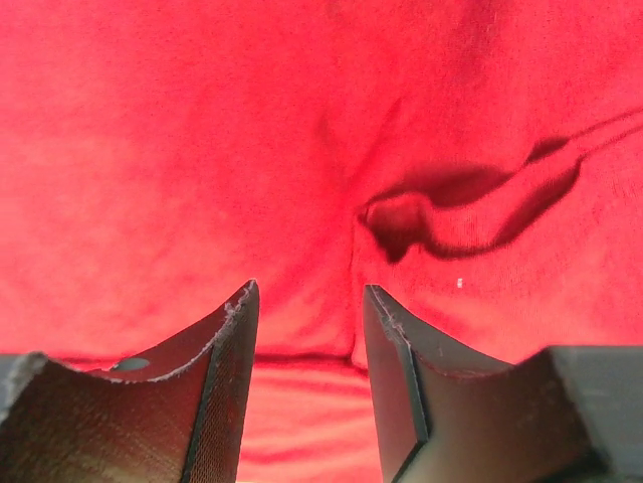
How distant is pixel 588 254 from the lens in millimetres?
170

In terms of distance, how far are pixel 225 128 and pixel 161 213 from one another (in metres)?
0.06

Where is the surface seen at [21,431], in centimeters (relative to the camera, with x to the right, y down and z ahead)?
(-2.7, 1.7, 3.5)

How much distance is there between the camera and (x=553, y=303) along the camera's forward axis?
0.19 metres

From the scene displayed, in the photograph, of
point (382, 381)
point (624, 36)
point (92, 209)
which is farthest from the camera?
point (92, 209)

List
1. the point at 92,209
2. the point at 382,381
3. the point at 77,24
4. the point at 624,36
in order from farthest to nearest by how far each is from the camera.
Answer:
the point at 92,209 > the point at 77,24 > the point at 624,36 > the point at 382,381

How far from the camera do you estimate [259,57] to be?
0.530 ft

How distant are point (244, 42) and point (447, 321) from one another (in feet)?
0.53

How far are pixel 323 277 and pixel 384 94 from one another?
0.303 ft

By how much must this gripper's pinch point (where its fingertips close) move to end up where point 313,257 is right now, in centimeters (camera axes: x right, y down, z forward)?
(-0.1, -1.2, 4.9)

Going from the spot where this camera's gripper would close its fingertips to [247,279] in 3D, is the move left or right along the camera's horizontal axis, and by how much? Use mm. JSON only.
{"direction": "left", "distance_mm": 37}

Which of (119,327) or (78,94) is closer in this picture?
(78,94)

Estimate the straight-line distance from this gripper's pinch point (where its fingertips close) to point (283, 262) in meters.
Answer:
0.06

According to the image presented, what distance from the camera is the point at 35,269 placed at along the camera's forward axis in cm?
24.1

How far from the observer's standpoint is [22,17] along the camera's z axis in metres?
0.17

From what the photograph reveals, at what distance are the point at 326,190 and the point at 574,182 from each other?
0.338ft

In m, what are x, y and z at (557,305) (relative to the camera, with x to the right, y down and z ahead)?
(0.112, 0.029, 0.186)

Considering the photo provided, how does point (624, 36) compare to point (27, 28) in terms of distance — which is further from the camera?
point (27, 28)

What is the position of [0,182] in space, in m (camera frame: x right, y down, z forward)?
(-0.179, -0.034, 0.217)

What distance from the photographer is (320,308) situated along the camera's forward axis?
0.21 m

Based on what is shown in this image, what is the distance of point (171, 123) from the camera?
0.18 m

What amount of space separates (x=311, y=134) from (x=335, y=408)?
0.550 feet

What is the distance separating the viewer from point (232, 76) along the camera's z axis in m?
0.17

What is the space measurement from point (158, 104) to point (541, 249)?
184 mm

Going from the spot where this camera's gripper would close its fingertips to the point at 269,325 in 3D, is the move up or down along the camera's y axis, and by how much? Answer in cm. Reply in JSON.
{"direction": "down", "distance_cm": 2.8}

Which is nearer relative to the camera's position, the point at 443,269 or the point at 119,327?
the point at 443,269

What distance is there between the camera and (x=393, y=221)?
182 millimetres
